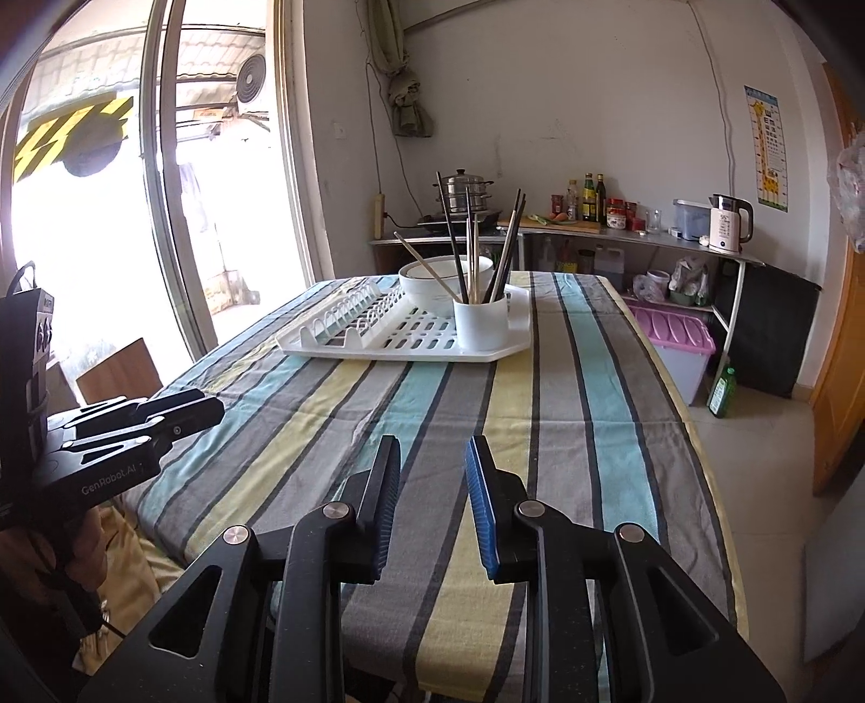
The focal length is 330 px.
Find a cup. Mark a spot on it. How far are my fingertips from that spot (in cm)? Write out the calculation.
Where the fingertips would meet: at (432, 454), depth ≈ 12.9 cm
Cup: at (481, 325), depth ≈ 39.3 cm
Ahead = object depth − fingertip depth = 39.3 − 12.9 = 26.4 cm
Right of the fingertips ≈ 6.1 cm
Down from the fingertips ≈ -8.1 cm
Straight-line distance = √(ahead² + right² + down²) = √(26.4² + 6.1² + (-8.1)²) = 28.3 cm
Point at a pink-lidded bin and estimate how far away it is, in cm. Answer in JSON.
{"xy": [683, 343], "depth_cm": 109.5}
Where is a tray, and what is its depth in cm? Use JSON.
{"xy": [412, 330], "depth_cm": 49.8}
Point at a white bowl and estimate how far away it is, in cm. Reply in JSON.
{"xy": [421, 289], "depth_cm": 48.6}
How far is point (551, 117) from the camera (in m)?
1.291
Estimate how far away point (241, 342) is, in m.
0.568
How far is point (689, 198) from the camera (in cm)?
113.1
